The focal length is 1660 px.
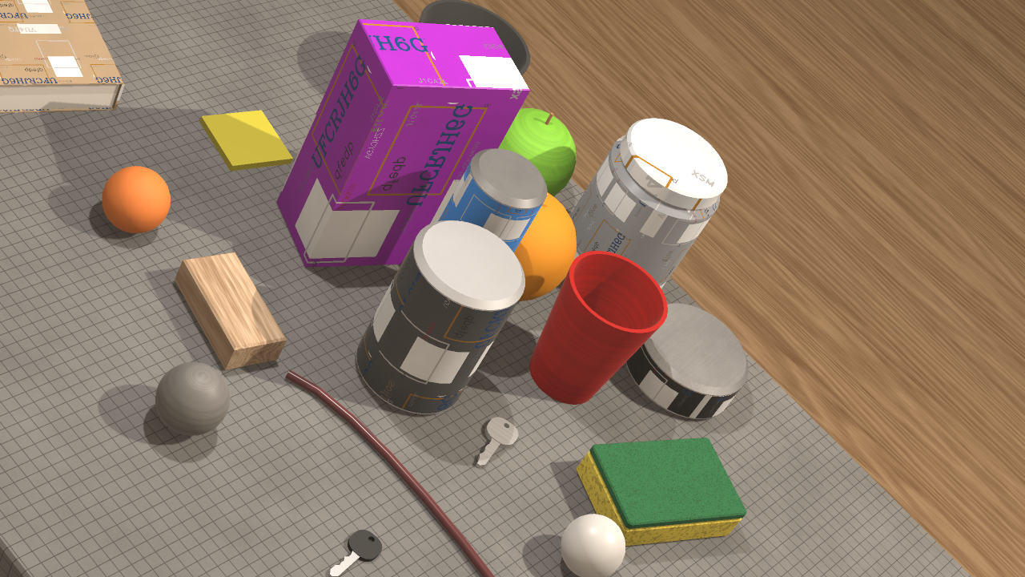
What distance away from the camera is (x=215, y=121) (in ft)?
3.826

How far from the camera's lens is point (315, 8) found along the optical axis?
1.316 meters

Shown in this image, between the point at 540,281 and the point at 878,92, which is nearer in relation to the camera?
the point at 540,281

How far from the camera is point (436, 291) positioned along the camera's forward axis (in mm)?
989

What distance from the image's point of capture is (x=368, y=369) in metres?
1.051

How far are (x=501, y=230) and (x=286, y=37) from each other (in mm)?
323

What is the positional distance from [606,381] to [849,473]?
0.682 ft

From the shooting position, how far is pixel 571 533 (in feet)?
3.310

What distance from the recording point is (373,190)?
3.530 feet

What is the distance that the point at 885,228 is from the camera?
3068 mm

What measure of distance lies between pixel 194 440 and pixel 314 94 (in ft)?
1.171

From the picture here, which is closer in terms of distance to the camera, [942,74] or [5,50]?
[5,50]

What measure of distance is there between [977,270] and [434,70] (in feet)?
7.433

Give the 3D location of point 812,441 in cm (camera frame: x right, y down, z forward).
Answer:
(21.8, 11.1, 120.6)

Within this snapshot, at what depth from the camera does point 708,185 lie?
1157 millimetres

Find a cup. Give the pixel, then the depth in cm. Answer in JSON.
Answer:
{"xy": [586, 337], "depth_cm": 107.5}

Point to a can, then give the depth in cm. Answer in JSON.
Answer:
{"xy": [440, 316], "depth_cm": 99.8}

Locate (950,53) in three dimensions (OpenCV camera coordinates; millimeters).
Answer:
(967, -519, 3669)
